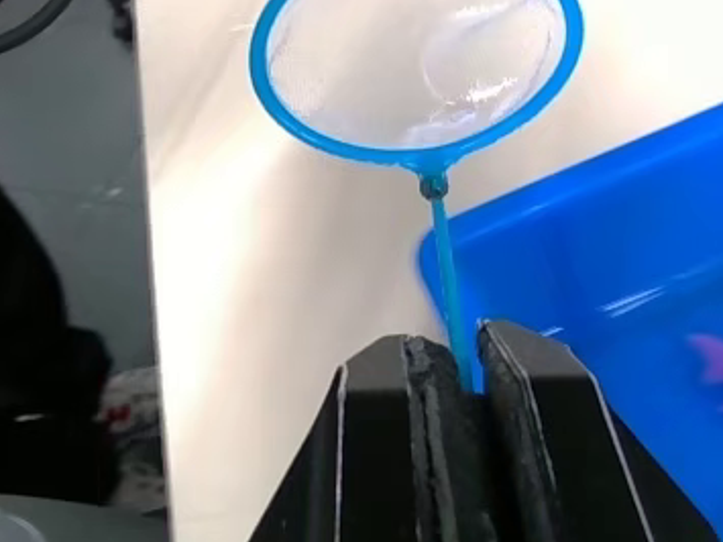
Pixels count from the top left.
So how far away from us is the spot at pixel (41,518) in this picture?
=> 39.3 centimeters
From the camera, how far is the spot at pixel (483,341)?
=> 8.7 centimeters
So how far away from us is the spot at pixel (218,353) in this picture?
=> 31.9 centimeters
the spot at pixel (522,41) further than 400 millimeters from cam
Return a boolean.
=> False
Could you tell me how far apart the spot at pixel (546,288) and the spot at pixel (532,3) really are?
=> 8.3 centimeters
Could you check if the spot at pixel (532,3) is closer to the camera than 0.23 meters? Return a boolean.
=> True
